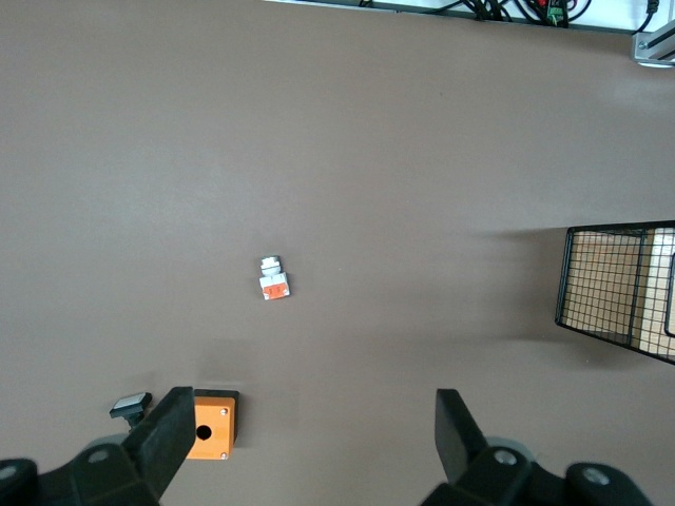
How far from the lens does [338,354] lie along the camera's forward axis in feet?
2.093

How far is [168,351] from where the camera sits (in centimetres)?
62.6

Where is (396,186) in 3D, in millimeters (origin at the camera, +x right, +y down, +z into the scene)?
(85, -110, 631)

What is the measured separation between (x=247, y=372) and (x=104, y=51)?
529 mm

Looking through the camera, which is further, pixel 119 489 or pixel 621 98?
pixel 621 98

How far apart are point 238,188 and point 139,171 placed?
0.150 m

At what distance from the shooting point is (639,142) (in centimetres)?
64.7

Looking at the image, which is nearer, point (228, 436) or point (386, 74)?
point (228, 436)

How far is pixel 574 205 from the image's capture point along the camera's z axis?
0.646 m

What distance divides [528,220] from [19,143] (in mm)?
784

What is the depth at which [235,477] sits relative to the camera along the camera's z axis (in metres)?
0.639

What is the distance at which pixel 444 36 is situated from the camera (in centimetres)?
62.6

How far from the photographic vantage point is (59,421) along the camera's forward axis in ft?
2.041

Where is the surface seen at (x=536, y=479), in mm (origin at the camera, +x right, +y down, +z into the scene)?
(49, 55, 101)

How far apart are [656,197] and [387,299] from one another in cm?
46.5

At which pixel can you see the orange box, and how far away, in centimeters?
[212, 425], 57.3 centimeters

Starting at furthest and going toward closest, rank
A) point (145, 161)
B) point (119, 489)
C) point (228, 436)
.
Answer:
point (145, 161) → point (228, 436) → point (119, 489)

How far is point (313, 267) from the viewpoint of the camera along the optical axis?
24.83 inches
